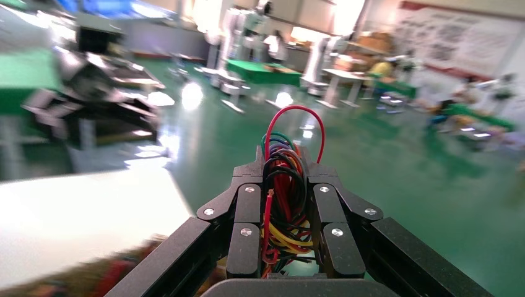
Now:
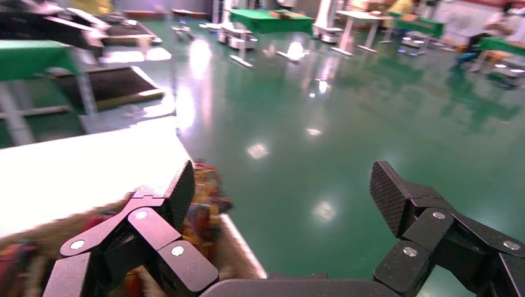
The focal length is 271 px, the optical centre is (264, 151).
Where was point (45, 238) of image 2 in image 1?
[71, 281]
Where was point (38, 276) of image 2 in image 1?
out of view
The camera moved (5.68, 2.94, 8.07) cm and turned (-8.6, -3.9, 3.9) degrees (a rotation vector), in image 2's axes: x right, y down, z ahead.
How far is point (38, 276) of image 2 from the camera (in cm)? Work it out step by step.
Same point in image 1: out of view, so can't triangulate
Depth ≈ 36.4 cm
